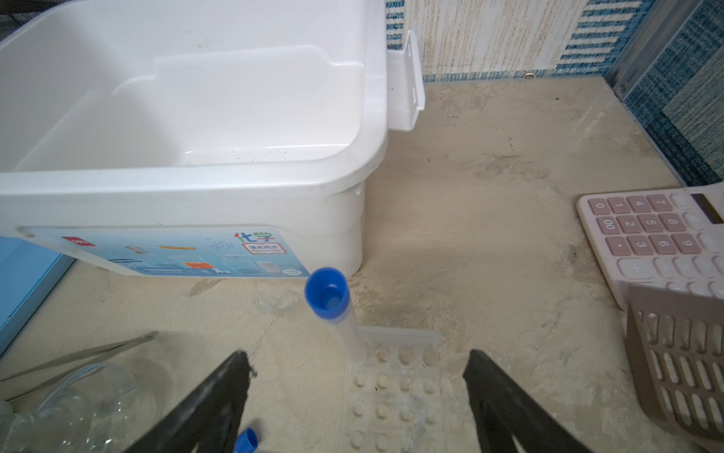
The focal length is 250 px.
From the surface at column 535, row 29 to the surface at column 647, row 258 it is 13.5 inches.
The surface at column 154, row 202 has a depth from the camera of 5.4 inches.
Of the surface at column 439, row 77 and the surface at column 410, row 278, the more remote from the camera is the surface at column 439, row 77.
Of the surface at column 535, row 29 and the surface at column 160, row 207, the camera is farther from the surface at column 535, row 29.
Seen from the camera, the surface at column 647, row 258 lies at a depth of 9.1 inches.
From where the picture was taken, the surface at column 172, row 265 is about 9.2 inches away.
